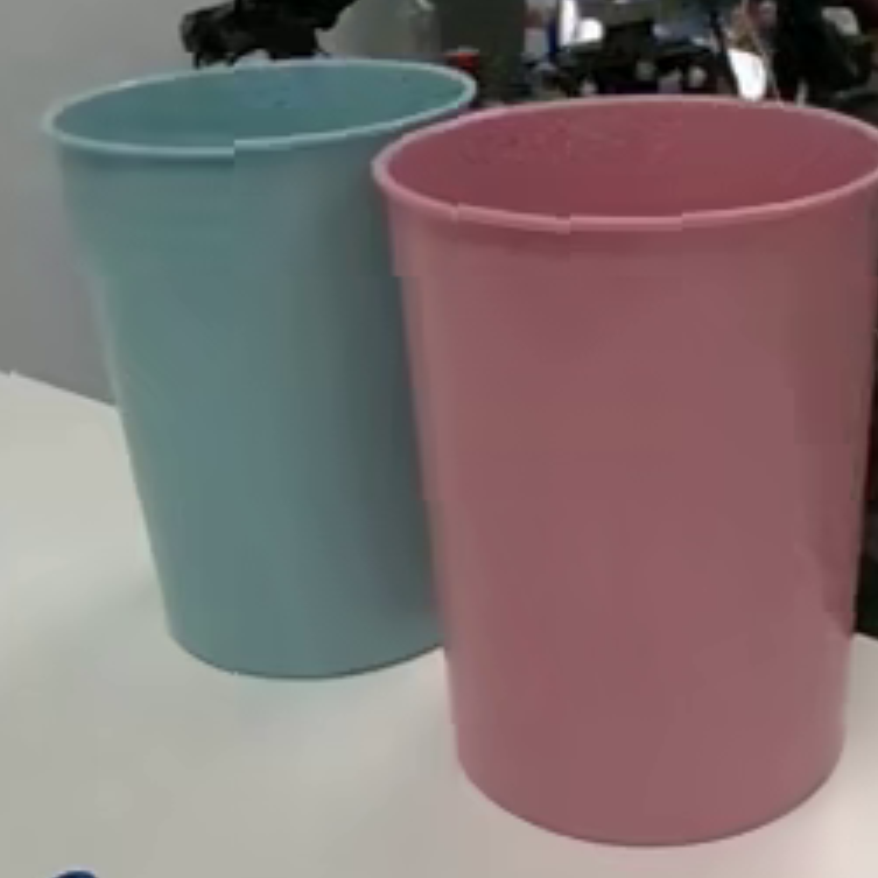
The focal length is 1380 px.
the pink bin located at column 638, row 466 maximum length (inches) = 10.4
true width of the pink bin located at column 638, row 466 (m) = 0.143
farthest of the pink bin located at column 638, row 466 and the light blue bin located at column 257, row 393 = light blue bin
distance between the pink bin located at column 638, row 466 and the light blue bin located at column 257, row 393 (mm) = 178
